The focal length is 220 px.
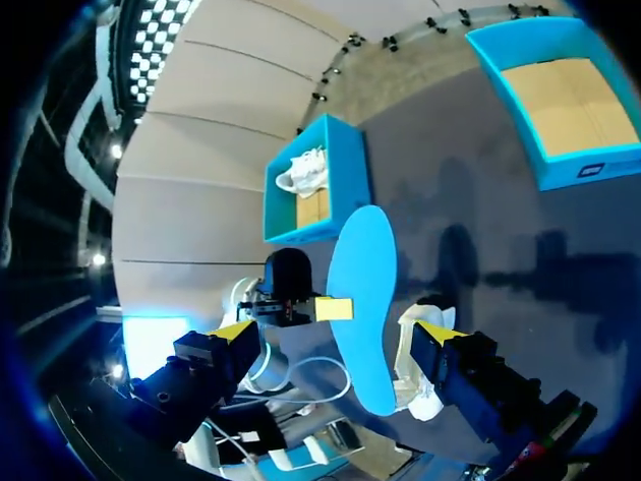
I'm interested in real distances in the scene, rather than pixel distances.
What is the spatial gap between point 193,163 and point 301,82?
1490 mm

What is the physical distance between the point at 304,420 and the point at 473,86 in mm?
1851

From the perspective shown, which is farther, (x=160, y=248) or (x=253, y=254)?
(x=253, y=254)

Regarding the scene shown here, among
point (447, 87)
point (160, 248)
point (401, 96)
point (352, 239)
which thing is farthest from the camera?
point (160, 248)

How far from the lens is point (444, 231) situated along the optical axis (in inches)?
15.15

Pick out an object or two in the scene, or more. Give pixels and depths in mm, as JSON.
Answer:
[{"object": "insole", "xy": [364, 302], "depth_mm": 202}, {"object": "shoe", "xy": [423, 398], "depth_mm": 295}]

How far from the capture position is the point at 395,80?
52.10 inches

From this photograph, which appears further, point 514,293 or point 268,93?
point 268,93

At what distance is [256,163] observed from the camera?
6.357 ft

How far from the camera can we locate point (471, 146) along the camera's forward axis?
12.94 inches

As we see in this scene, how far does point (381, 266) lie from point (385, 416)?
0.548 meters

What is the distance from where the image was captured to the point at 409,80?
1216 mm

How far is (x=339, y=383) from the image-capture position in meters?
0.601

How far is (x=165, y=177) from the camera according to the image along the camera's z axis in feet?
4.331

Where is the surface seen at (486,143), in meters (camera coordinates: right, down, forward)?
(0.327, -0.198, 0.299)

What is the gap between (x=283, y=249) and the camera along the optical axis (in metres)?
0.307

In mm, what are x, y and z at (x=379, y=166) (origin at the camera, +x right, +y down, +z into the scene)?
(152, -198, 528)

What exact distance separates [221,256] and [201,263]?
19.3 centimetres
